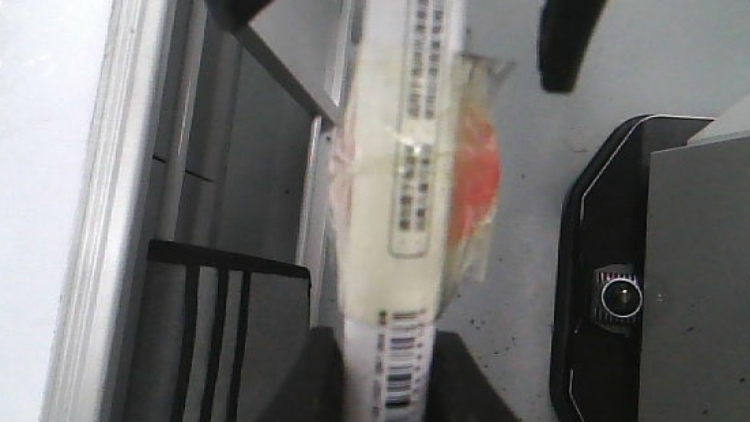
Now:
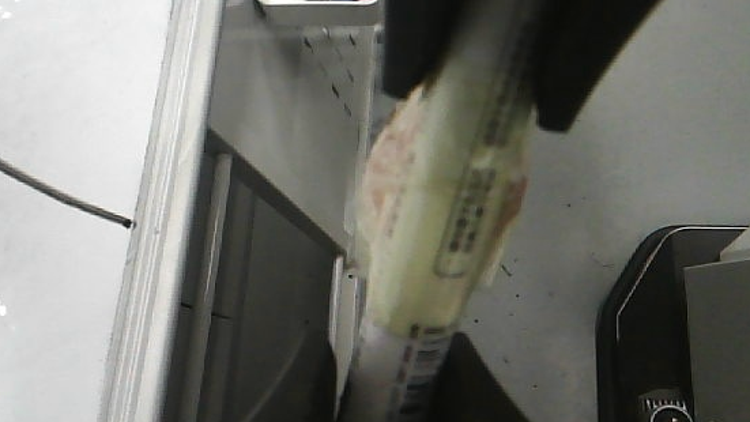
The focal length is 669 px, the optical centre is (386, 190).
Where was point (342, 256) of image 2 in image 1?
[320, 116]
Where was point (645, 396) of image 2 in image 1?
[601, 270]
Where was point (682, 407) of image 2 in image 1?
[633, 280]
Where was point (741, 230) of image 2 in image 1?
[710, 120]
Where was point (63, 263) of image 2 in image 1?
[47, 60]
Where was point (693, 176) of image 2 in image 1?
[672, 67]
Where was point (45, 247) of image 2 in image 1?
[29, 42]
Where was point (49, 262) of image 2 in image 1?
[34, 57]
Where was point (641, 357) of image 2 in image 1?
[601, 235]
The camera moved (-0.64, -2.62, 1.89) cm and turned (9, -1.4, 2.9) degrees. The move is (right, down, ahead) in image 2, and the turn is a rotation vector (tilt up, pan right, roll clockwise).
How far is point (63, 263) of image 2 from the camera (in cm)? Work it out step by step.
In image 1: (47, 60)
Lens distortion: small
Without the rotation = (47, 60) rotated by (-9, 1.4, -2.9) degrees = (69, 184)
Shift in y = 184 - 263 = -79 px
Pixels from centre = 184 - 190 = -6 px
Depth = (focal length * move down - pixels from centre * move ahead) / shift = (669 * (-2.62) - (-6) * 1.89) / (-79) = (-1752.78 - (-11.34)) / (-79) = -1741.44 / (-79) = 22.0 cm
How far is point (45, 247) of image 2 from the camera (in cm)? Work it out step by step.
In image 1: (29, 42)
Lens distortion: small
Without the rotation = (29, 42) rotated by (-9, 1.4, -2.9) degrees = (52, 168)
Shift in y = 168 - 247 = -79 px
Pixels from centre = 168 - 190 = -22 px
Depth = (focal length * move down - pixels from centre * move ahead) / shift = (669 * (-2.62) - (-22) * 1.89) / (-79) = (-1752.78 - (-41.58)) / (-79) = -1711.2 / (-79) = 21.7 cm
